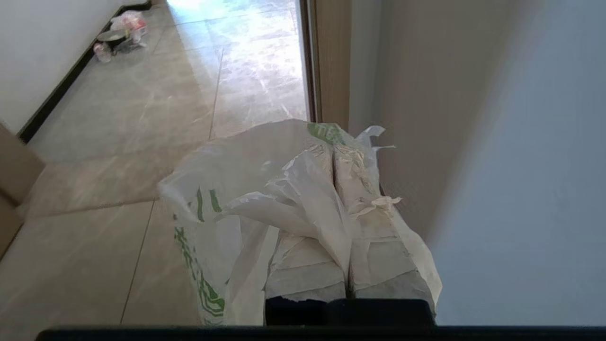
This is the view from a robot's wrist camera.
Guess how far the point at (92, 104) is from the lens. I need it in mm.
1401 millimeters
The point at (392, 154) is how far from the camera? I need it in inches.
27.9 inches
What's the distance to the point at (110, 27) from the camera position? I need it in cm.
181.5 centimeters
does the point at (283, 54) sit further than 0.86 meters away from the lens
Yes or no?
yes
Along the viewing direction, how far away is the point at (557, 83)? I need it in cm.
25.9 centimeters
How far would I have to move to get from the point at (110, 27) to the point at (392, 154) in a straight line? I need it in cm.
194.4 centimeters
